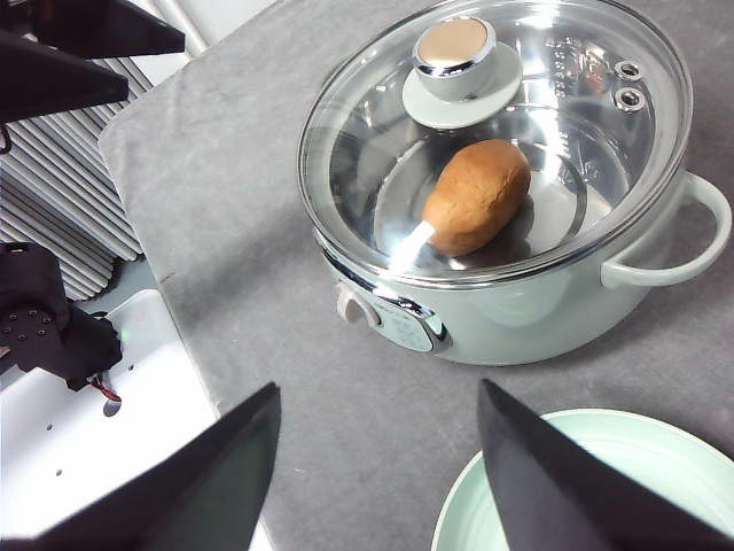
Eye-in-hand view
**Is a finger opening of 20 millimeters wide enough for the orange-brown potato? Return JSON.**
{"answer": false}

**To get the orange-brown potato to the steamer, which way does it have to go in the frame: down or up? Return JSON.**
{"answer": "down"}

